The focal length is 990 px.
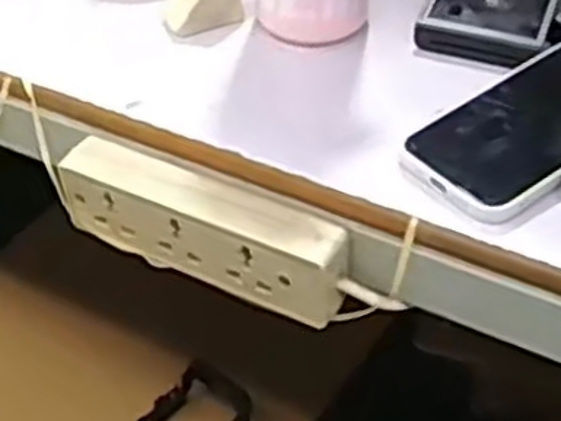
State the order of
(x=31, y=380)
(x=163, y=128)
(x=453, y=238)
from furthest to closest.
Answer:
(x=31, y=380)
(x=163, y=128)
(x=453, y=238)

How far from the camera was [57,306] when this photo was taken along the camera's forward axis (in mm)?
1044

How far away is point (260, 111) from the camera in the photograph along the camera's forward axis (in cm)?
56.2

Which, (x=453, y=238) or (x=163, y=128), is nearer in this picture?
(x=453, y=238)

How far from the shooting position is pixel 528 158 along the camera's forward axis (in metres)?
0.520

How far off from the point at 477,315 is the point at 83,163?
23.0 centimetres

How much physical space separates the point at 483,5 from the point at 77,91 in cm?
25.4

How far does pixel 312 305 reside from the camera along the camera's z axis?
0.523m

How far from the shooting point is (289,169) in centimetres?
51.5

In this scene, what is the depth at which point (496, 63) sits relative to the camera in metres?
0.584

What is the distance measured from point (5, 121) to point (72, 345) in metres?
0.437

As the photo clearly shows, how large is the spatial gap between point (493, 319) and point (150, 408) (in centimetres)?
51.8

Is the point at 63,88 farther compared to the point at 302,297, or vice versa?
the point at 63,88

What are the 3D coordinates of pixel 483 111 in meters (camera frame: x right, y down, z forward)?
(0.111, -0.055, 0.537)

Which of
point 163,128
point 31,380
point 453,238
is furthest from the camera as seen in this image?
point 31,380

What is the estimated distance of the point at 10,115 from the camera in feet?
1.980

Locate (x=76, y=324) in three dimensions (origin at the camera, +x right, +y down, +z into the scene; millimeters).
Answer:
(-209, 115, 1026)

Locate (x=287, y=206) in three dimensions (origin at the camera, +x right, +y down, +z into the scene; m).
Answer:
(0.004, -0.003, 0.517)

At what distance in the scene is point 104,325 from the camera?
1.026 metres

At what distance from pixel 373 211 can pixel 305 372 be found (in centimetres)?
47.1

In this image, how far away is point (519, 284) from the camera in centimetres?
48.1

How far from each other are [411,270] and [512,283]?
0.052 metres

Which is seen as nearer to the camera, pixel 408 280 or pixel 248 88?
pixel 408 280
